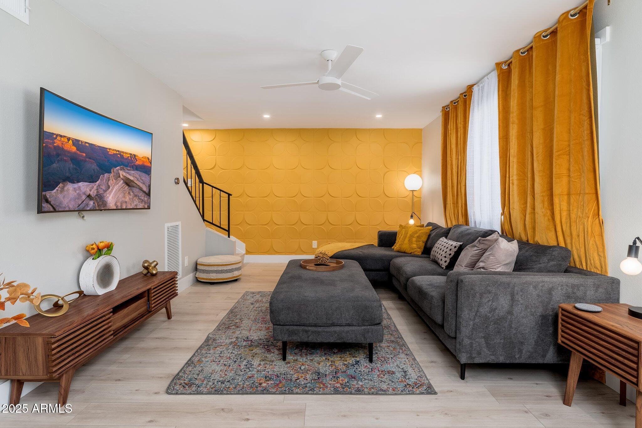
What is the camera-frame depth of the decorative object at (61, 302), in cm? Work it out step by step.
Edge pixels: (33, 306), (83, 291)
Actual span parallel to the image plane: about 33.5 cm
Apparent span = sqrt((83 - 33)^2 + (306 - 291)^2) = 52 px
Focal length: about 320 px
Distance = focal length * actual span / apparent span = 320 * 33.5 / 52 = 206.2 cm
